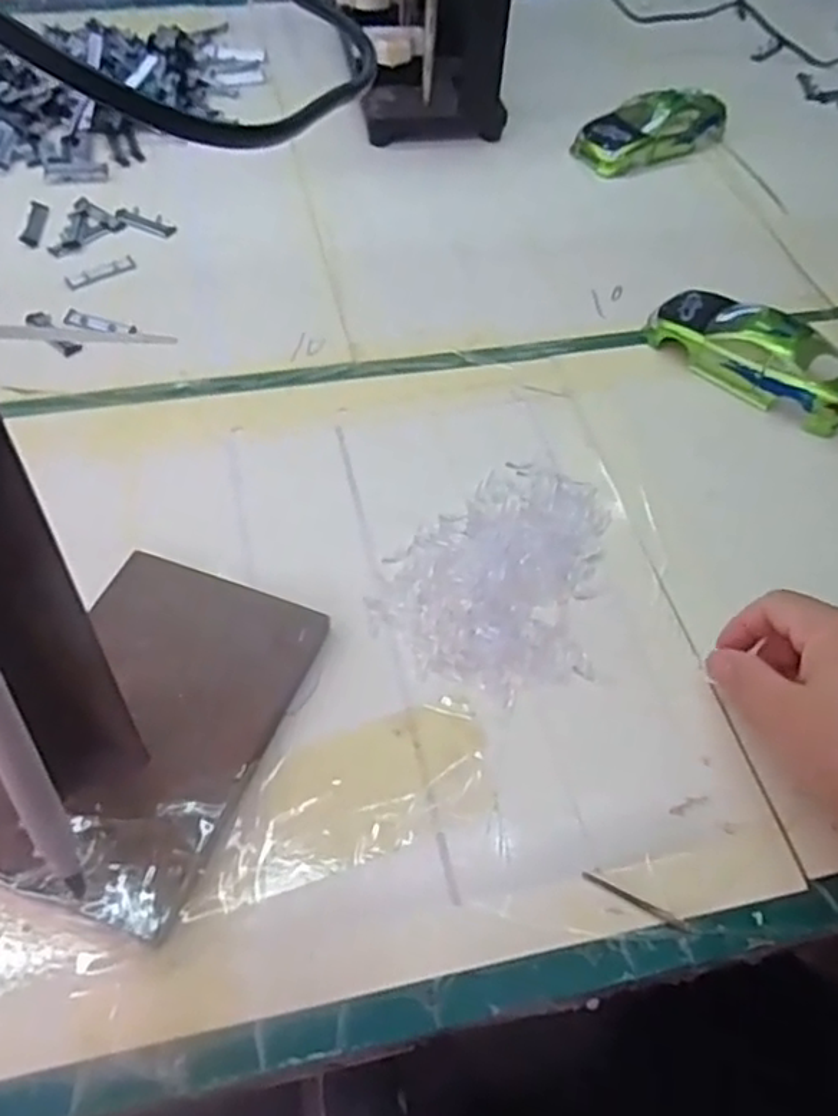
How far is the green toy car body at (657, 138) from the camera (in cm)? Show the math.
Edges: (570, 154), (725, 106)
Actual size ~ 12.7 cm
Size in pixels = sqrt((725 - 570)**2 + (154 - 106)**2) = 162 px
Focal length ~ 860 px
Distance = focal length * actual size / size in pixels = 860 * 12.7 / 162 = 67.4 cm
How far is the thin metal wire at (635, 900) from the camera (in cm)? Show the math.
Edges: (584, 872), (690, 932)
Actual size ~ 4.7 cm
Size in pixels = sqrt((690 - 584)**2 + (932 - 872)**2) = 122 px
Distance = focal length * actual size / size in pixels = 860 * 4.7 / 122 = 33.1 cm
